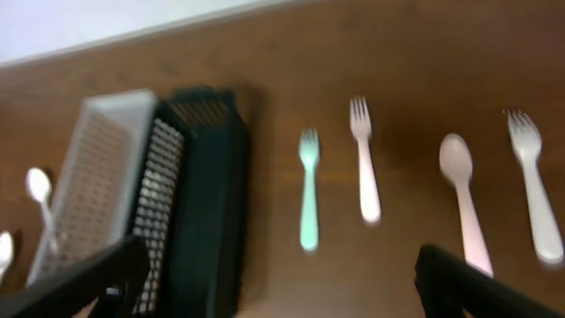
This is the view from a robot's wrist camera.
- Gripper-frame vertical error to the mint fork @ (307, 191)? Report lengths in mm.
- Down 123 mm
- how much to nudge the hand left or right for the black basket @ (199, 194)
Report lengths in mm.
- Left 118 mm
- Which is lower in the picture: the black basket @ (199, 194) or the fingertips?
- The fingertips
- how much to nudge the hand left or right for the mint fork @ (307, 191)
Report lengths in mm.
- Right 34 mm
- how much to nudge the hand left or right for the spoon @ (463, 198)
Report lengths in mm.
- Right 203 mm
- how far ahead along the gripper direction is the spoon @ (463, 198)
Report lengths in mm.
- 199 mm
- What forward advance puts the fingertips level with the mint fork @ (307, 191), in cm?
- 25.0 cm
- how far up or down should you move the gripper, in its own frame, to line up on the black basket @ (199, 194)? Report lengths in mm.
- Down 148 mm
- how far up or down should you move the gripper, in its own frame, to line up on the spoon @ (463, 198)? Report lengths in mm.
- Down 101 mm
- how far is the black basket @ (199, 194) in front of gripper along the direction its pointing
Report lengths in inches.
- 11.0 in
